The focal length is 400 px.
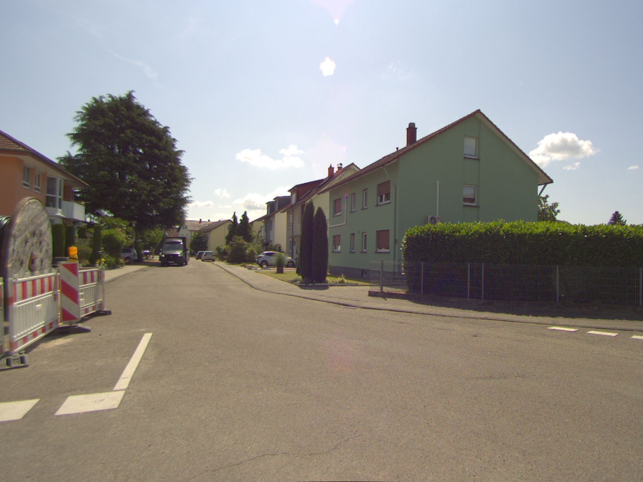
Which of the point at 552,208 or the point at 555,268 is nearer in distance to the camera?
the point at 555,268

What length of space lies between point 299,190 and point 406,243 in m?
33.4

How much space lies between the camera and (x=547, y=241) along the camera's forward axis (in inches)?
452

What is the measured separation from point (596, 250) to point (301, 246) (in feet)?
38.4

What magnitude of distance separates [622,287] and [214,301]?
1162cm

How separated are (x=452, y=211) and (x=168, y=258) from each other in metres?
26.7

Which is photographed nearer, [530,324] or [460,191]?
[530,324]

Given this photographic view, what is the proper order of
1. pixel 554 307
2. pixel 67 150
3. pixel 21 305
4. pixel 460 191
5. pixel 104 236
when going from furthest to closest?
pixel 67 150
pixel 104 236
pixel 460 191
pixel 554 307
pixel 21 305

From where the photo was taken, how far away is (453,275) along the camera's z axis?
12361 mm

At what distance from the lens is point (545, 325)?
842cm

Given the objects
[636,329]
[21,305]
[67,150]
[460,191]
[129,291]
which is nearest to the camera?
[21,305]

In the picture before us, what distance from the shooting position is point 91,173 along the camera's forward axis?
4228 centimetres

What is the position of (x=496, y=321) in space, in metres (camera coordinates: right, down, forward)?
(3.98, 1.76, 8.71)

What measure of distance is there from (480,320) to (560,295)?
4477mm

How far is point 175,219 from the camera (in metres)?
47.5

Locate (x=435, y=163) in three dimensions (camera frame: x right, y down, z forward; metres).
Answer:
(6.53, -4.26, 22.15)

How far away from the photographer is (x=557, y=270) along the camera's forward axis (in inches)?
447

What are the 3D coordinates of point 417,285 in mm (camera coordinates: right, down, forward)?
(3288, 1464, 13253)

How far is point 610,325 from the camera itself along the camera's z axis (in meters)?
8.79

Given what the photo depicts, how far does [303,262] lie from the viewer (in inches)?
730

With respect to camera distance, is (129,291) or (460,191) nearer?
(129,291)

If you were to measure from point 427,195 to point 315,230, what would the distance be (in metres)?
7.58

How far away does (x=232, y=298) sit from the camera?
1196 cm
